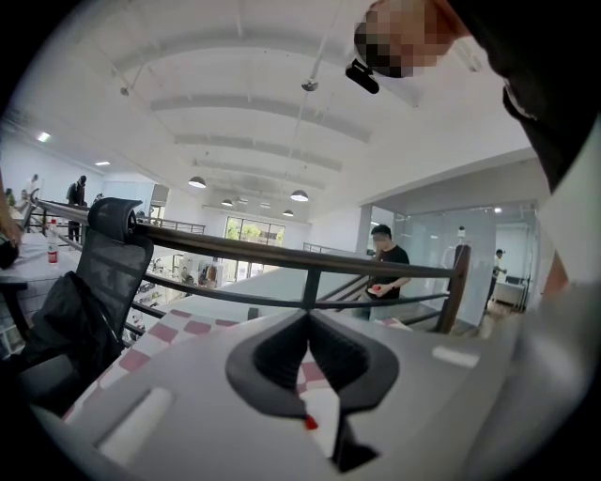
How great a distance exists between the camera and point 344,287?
2.298 m

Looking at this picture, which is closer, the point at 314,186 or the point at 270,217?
the point at 314,186

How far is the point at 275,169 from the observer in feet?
14.336

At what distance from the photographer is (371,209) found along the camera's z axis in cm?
341.7

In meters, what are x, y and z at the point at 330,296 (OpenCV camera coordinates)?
(0.446, 0.928, 2.221)

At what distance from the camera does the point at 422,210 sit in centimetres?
293.6

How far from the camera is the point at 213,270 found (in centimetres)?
462.1

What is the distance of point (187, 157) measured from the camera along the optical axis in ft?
11.609

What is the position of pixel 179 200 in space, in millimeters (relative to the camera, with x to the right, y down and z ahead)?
(-4310, -1391, 3952)

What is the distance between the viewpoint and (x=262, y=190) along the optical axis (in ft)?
17.211

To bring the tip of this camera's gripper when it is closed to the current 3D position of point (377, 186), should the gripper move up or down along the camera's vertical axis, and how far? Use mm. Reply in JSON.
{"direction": "up", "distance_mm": 1131}

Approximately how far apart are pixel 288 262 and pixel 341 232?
144.42 inches

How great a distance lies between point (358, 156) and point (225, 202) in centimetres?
490.6

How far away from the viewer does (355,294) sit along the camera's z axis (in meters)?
2.389

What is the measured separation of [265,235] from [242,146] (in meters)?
3.136

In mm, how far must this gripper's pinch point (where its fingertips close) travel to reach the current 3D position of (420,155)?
2523

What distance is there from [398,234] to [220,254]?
176.13 inches

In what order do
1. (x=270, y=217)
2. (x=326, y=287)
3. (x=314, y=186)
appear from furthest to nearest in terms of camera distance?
(x=270, y=217)
(x=314, y=186)
(x=326, y=287)

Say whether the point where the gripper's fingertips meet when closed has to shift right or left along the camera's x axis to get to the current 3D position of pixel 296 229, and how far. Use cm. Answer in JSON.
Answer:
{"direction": "left", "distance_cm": 26.9}

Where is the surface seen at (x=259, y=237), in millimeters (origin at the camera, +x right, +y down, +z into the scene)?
(-1648, -113, 5259)

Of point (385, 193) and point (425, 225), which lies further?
point (425, 225)

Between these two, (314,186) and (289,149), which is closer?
(289,149)

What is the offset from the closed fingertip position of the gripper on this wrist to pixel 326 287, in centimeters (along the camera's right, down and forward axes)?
(37.2, 71.1, 211.6)

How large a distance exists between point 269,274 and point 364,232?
2621 millimetres

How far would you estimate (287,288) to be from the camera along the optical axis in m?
1.915

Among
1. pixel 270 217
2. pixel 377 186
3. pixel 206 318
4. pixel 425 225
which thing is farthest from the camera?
pixel 270 217

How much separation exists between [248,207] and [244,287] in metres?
4.284
